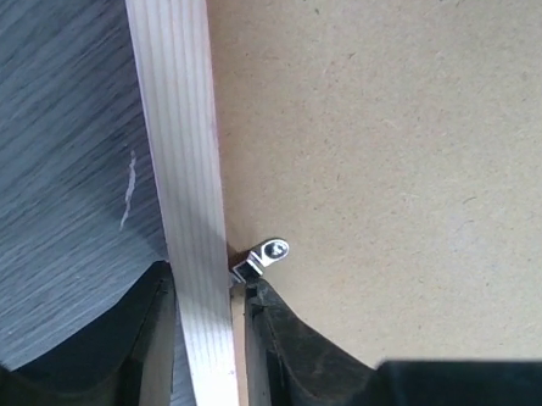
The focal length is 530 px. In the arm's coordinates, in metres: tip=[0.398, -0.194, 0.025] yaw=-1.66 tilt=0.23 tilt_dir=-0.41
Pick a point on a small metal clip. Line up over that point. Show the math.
Small metal clip: pixel (269, 251)
Going straight down, the gripper lands at: (210, 281)
Gap right in the picture ≈ 0.018 m
Gap up in the picture ≈ 0.006 m
Picture right, in the arm's axes = (cos(yaw), sin(yaw)) = (cos(-1.66), sin(-1.66)) = (-0.089, -0.996)
Picture up, in the arm's axes = (-sin(yaw), cos(yaw)) = (0.996, -0.089)
Move = gap right * picture right + gap up * picture up = 0.018 * (-0.089, -0.996) + 0.006 * (0.996, -0.089) = (0.004, -0.018) m
Goal = tip + move = (0.398, -0.194) + (0.004, -0.018) = (0.402, -0.212) m
Distance to move = sqrt(0.004^2 + (-0.018)^2) = 0.018 m
Already lined up (within 0.02 m)? 0.018 < 0.02, so yes
